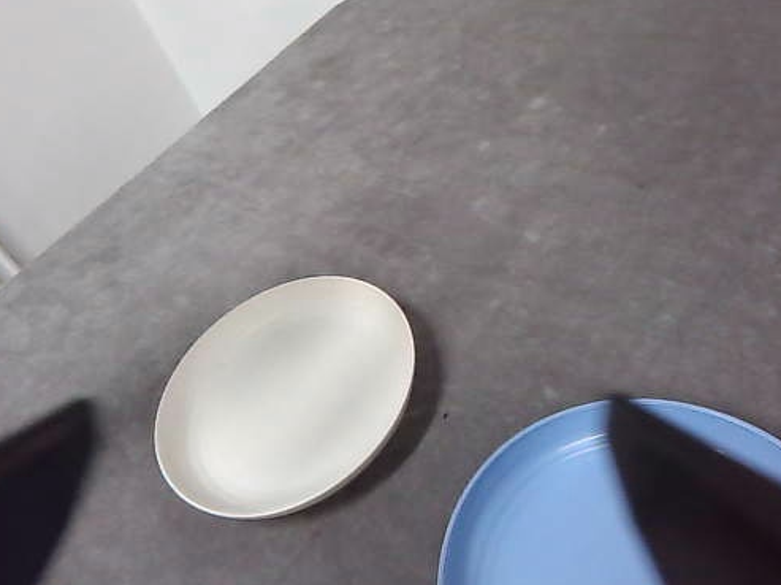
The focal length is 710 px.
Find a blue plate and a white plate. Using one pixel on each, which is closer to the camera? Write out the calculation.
Blue plate: at (575, 536), depth ~ 37.9 cm
White plate: at (289, 390), depth ~ 53.0 cm
Depths: 37.9 < 53.0
Closer to the camera: blue plate
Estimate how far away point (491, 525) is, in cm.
39.2
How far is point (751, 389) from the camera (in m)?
0.409
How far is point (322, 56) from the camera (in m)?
0.922
